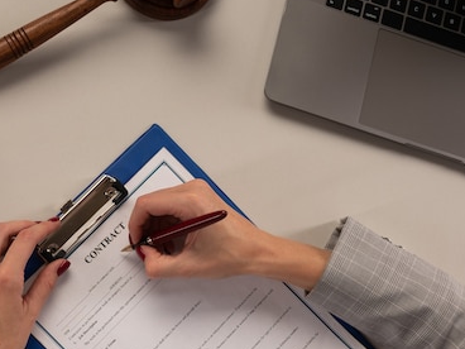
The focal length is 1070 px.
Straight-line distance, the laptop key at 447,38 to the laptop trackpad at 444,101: 0.066 meters.
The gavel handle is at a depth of 1.017 meters.
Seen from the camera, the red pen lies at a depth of 0.983 meters.
